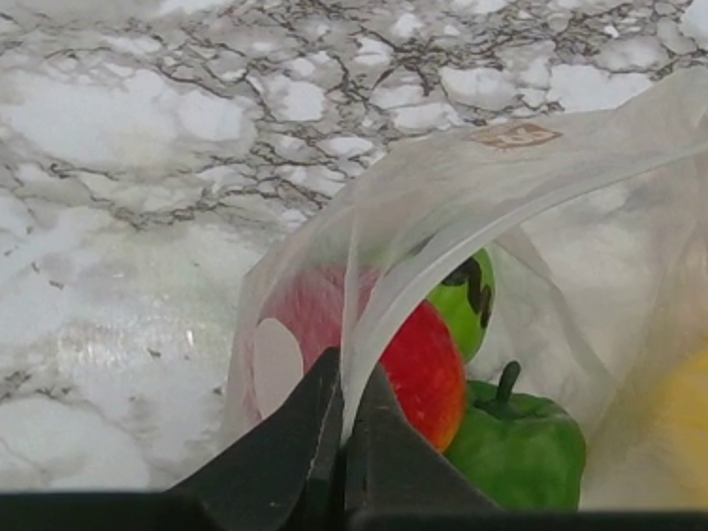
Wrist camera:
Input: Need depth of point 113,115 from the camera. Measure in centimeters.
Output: 35.5cm
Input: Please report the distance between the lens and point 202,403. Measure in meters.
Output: 0.336m
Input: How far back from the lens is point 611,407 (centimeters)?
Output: 35.7cm
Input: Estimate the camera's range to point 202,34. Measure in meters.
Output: 0.367m
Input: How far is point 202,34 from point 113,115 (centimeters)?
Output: 5.9cm
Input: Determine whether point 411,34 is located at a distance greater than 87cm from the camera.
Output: No
